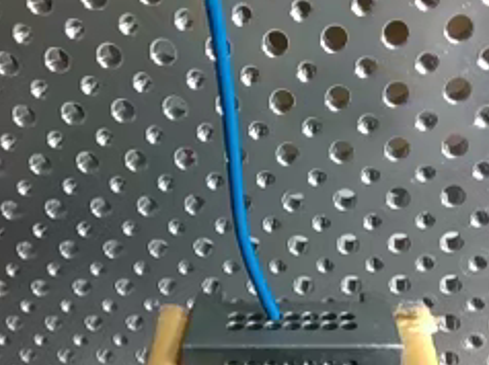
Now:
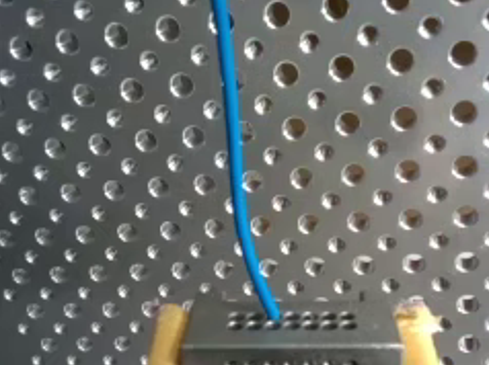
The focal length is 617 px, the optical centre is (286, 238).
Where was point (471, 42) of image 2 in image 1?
out of view
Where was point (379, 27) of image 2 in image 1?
out of view
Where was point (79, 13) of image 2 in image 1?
out of view
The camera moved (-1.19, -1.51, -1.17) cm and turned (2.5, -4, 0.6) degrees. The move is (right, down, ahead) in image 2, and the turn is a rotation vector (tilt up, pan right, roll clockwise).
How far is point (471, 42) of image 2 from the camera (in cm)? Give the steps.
Match in image 1: out of view, so can't triangulate
Depth: about 20.3 cm
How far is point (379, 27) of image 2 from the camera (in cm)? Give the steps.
Match in image 1: out of view, so can't triangulate
Depth: about 20.6 cm
